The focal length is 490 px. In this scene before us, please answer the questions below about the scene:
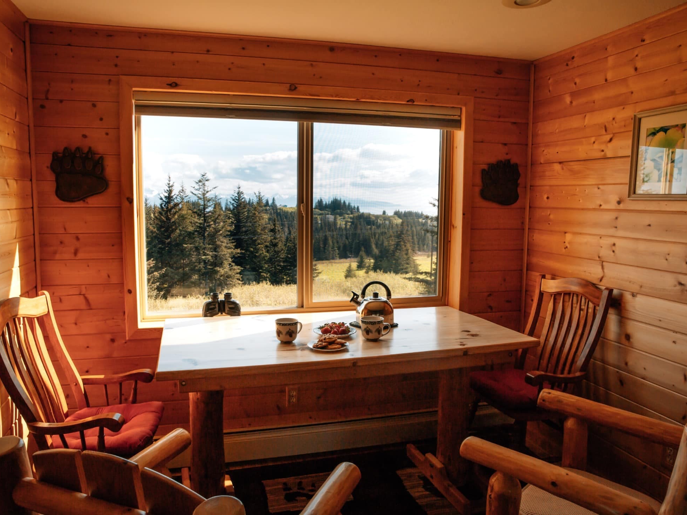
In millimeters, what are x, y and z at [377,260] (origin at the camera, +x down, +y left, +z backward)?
(22, -221, -3258)

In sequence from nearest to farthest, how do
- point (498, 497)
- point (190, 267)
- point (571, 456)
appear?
point (498, 497), point (571, 456), point (190, 267)

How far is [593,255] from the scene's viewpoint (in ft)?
9.17

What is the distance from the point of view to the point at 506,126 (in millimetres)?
3226

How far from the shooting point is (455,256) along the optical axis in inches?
128

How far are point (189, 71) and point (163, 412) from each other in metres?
1.85

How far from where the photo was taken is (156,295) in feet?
9.36

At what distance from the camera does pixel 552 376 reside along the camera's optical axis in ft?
8.04

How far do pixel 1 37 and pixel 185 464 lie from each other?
2.34 metres

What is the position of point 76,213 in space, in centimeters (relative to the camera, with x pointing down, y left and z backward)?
(-24, 142, -256)

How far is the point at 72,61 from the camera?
8.22ft

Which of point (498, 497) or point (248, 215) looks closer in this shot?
point (498, 497)

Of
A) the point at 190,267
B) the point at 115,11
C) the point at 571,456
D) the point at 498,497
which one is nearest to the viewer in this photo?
the point at 498,497

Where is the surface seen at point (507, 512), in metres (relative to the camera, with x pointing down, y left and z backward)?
(0.73, -0.47, -1.43)

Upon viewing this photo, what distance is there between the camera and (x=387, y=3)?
90.8 inches

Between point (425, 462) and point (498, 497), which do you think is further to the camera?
point (425, 462)

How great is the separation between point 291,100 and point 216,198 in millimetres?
722

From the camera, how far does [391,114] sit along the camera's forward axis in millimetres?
3018

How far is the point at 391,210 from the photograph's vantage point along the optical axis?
10.6 ft

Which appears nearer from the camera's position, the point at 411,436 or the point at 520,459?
the point at 520,459

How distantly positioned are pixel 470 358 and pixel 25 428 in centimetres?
216

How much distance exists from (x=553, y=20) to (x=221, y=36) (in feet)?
5.68

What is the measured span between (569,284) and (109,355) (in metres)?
2.61
